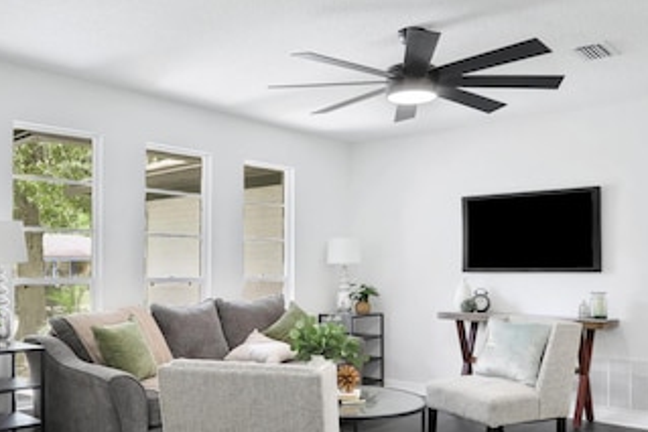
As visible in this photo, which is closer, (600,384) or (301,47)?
(301,47)

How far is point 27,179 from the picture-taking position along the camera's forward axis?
4672 mm

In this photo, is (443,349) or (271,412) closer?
(271,412)

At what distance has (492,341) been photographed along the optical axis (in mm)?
5053

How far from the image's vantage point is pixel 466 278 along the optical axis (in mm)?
6589

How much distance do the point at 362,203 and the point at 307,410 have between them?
500cm

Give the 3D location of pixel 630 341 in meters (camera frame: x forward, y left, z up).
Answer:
(5.74, -2.47, -1.04)

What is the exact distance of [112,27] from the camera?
390cm

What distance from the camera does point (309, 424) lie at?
2473 mm

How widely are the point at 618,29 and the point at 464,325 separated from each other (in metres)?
3.01

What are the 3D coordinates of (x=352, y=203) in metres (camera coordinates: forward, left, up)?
(7.48, -0.29, 0.12)

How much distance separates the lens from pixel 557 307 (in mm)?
6120

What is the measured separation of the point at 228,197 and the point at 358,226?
1815 millimetres

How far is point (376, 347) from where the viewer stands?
275 inches

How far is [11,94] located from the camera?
178 inches

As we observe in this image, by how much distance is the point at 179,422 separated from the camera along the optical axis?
258cm

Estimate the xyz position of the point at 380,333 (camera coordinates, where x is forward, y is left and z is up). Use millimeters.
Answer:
(6998, -564, -1208)

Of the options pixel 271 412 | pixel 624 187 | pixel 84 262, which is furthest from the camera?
pixel 624 187

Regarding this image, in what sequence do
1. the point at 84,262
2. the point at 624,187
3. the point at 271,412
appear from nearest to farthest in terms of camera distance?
the point at 271,412
the point at 84,262
the point at 624,187

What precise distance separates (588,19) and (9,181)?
11.9 ft

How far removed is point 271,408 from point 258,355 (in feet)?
8.20

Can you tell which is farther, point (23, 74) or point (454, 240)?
point (454, 240)

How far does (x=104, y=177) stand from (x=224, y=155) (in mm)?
1309
